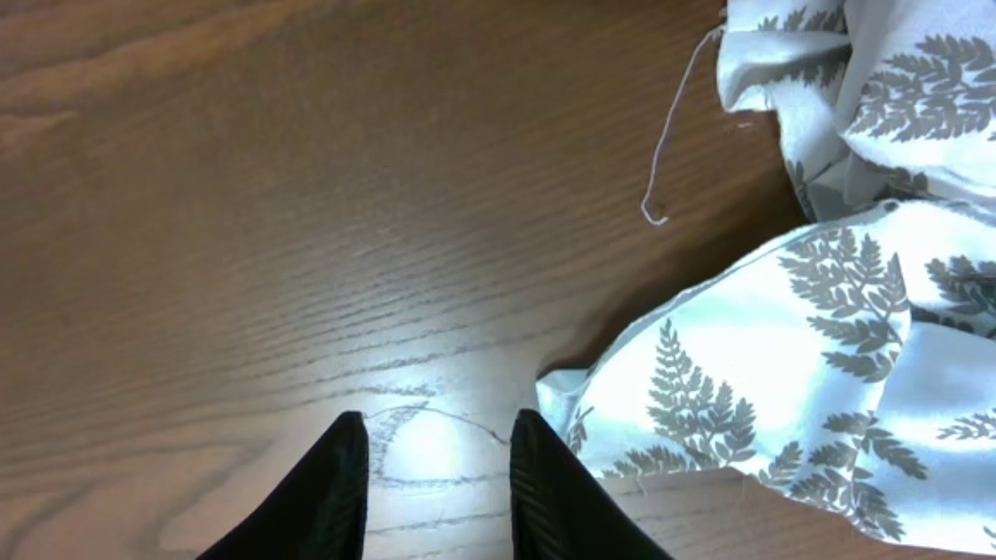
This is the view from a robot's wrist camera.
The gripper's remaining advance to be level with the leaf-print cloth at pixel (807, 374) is 11.1 cm.
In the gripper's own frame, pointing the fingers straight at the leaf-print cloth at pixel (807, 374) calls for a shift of 14.7 cm right and 6.8 cm down.
